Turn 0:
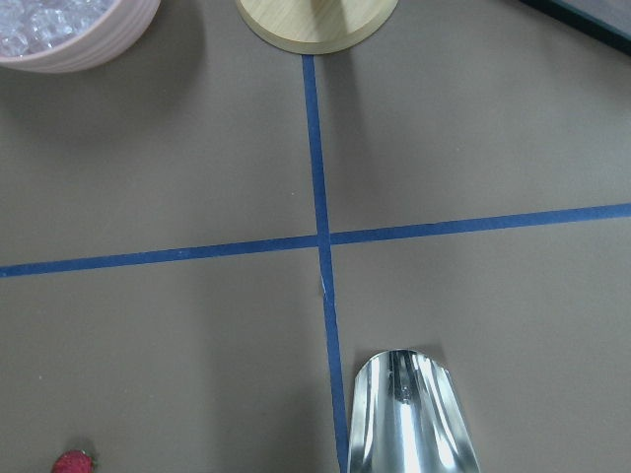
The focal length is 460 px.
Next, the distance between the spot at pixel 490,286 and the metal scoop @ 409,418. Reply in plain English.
Roughly 12.1cm in a straight line.
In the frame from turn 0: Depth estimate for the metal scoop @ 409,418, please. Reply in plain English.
35.1cm from the camera.
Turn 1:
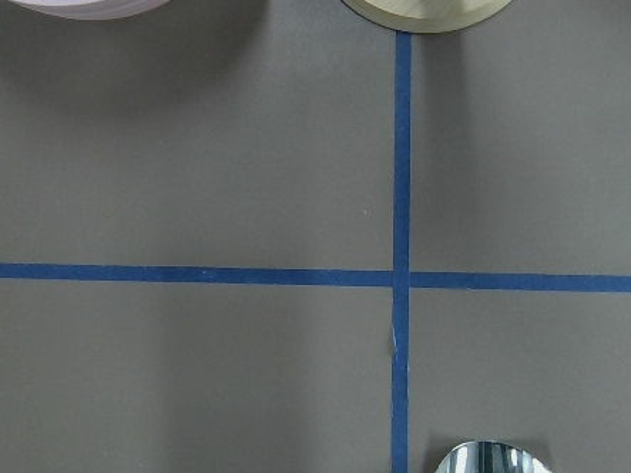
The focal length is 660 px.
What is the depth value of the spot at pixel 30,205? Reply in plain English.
I'd say 42.8cm.
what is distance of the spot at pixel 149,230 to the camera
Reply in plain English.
About 42.3cm.
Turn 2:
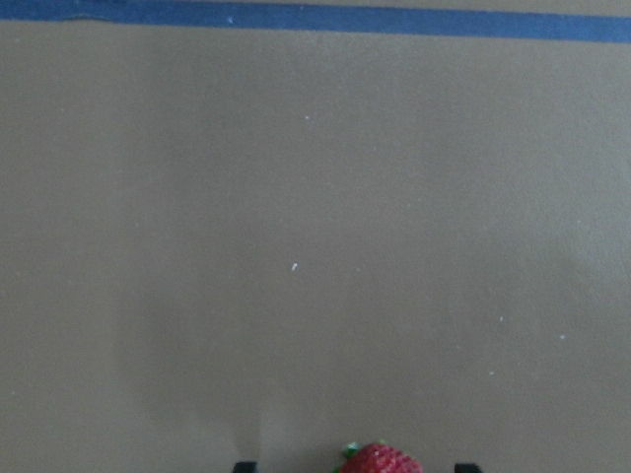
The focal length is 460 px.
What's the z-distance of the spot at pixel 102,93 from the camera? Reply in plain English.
Somewhere near 17.4cm.
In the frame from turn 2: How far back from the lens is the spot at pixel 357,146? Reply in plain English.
That's 17.2cm.
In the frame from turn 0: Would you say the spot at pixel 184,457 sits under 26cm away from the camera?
No.
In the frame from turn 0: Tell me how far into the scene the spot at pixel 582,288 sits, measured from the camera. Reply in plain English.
The spot at pixel 582,288 sits about 35.7cm away.
